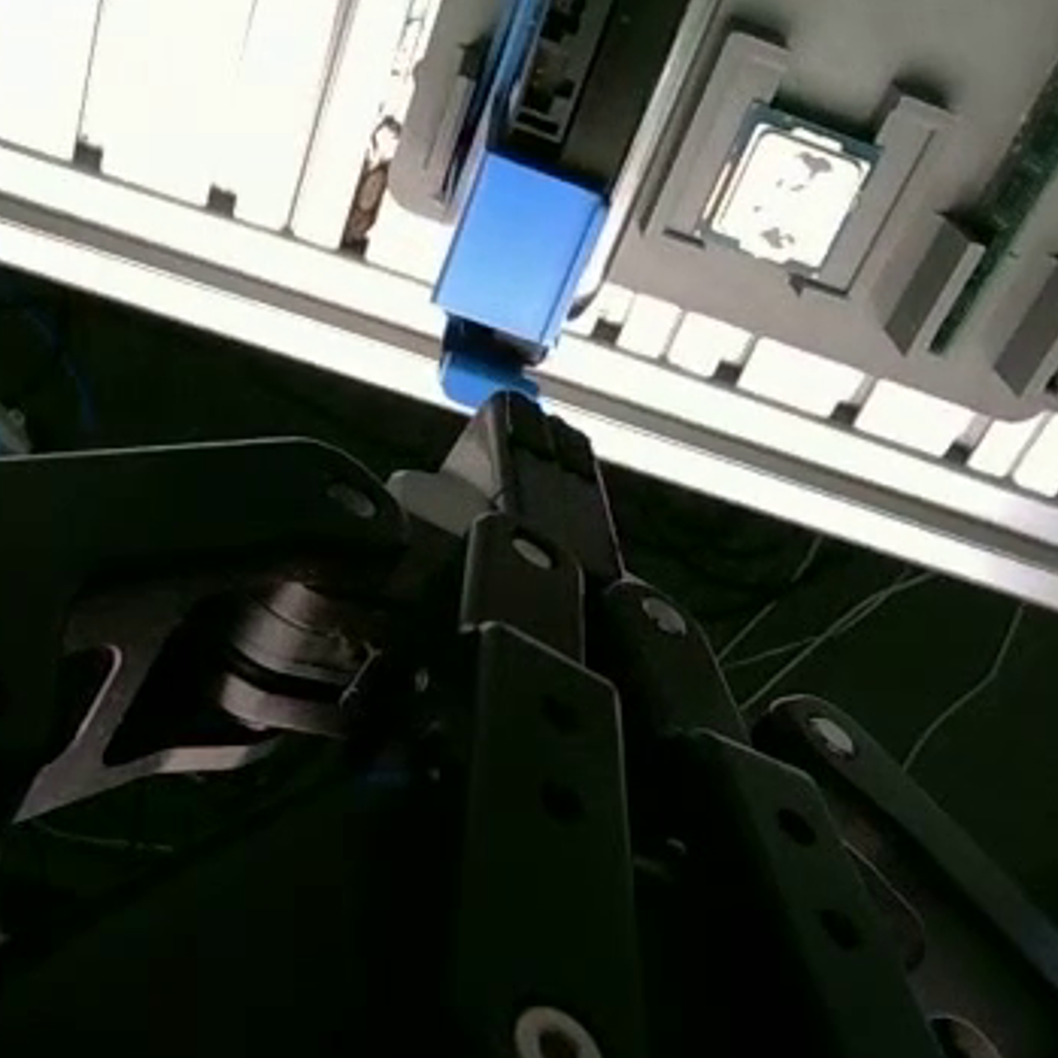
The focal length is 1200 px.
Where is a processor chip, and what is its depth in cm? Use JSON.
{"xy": [792, 177], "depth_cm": 31.5}
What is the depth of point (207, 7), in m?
0.318
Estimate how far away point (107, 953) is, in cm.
6.7
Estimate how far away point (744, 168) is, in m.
0.314
